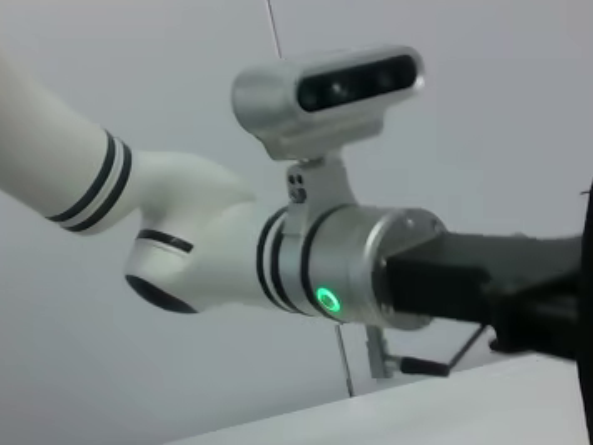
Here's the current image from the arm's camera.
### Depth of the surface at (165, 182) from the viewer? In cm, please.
about 58.9 cm

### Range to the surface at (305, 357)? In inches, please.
about 33.8 in

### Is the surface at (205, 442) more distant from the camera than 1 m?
nope

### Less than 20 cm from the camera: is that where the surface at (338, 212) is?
nope

